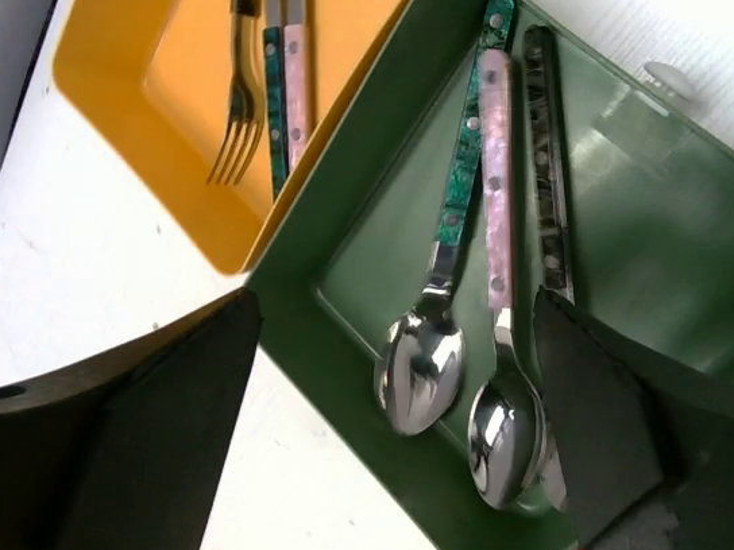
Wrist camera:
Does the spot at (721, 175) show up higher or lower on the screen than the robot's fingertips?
Higher.
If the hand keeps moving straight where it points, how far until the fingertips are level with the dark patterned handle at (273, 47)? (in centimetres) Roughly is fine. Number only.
19
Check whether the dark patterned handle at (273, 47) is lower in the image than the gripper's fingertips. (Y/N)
N.
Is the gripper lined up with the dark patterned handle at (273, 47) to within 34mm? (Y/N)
N.
